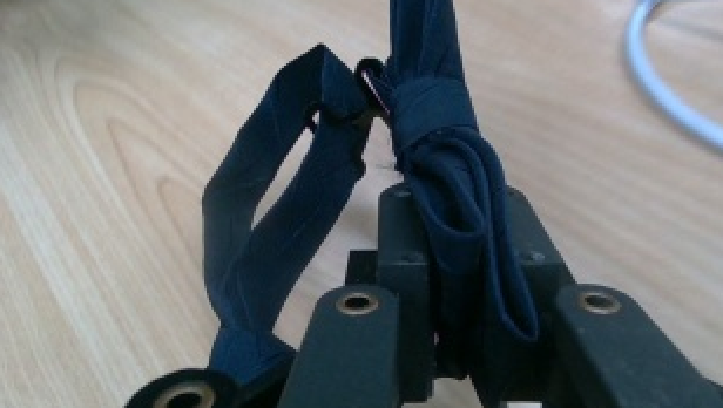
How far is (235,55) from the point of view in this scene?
0.235 meters

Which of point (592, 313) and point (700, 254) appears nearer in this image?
point (592, 313)

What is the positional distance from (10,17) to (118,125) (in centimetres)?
15.0

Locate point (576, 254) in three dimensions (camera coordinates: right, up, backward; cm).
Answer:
(6.1, -1.4, -13.9)

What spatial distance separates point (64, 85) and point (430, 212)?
22.4 centimetres

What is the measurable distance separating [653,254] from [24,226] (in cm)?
20.5

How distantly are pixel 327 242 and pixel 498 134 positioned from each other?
0.230 ft

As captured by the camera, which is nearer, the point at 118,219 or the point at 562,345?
the point at 562,345

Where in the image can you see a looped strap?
(268, 209)

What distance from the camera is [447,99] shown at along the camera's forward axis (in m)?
0.095

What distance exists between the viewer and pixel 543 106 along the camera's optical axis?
179 mm

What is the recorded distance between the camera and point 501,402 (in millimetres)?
78

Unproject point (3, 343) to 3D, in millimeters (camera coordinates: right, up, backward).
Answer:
(-103, -41, -157)

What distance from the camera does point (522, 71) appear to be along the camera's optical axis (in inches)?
7.61

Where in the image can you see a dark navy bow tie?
(444, 170)

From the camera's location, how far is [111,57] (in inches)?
9.99

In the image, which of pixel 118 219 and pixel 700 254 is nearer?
pixel 700 254

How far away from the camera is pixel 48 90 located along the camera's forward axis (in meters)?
0.245

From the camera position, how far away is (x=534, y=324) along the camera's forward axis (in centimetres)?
7.4
